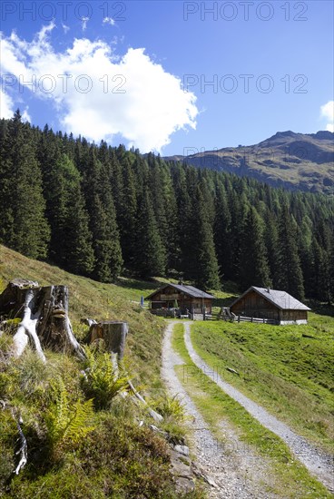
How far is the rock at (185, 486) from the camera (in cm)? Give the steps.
Edges: (174, 485), (194, 485)
True size ≈ 34.3 cm
Size in the image = 194 - 174 = 20 px
Focal length ≈ 360 px
Depth = focal length · true size / size in the image = 360 · 34.3 / 20 = 617.4 cm
